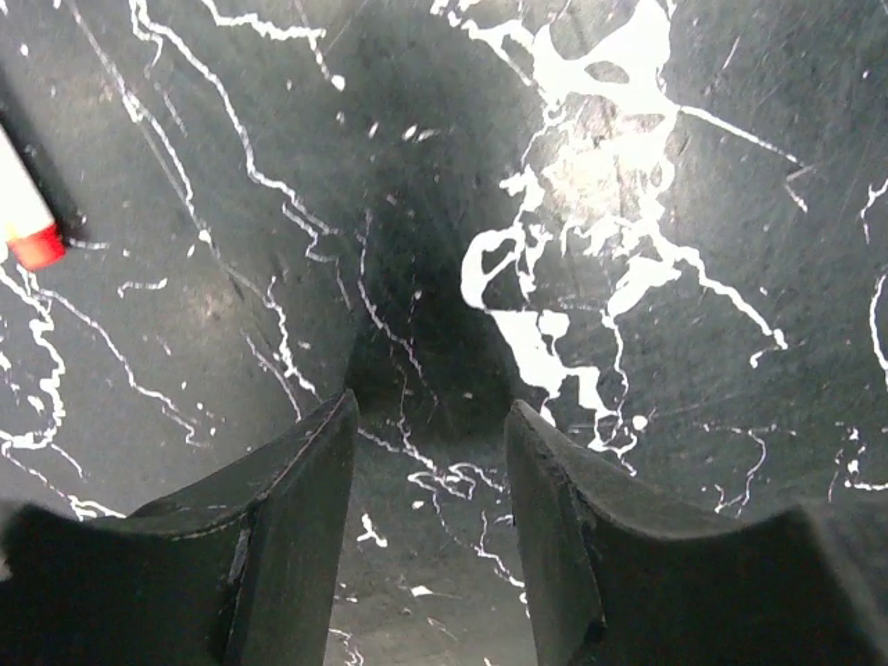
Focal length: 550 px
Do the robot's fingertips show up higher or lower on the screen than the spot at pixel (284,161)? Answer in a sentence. In the picture, the robot's fingertips appear lower than the spot at pixel (284,161).
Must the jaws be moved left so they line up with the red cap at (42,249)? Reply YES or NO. YES.
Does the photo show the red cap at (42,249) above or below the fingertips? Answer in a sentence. The red cap at (42,249) appears above the fingertips in the photo.
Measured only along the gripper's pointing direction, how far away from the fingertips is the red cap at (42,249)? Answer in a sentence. Along where the gripper points, the separation between its tips and the red cap at (42,249) is 0.4 in.
